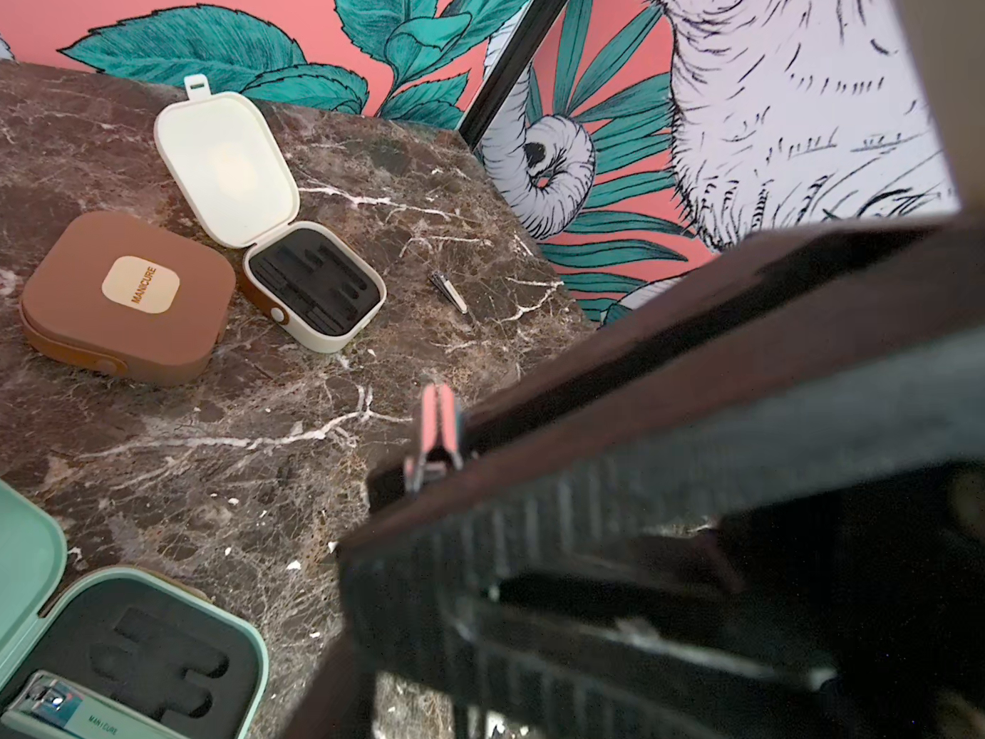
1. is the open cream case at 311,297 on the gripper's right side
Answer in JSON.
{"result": false}
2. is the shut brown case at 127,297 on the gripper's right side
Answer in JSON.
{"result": false}
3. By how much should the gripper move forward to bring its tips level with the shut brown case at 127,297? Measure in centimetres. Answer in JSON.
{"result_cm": 23.4}
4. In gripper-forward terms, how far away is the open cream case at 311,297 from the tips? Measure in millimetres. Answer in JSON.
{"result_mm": 330}
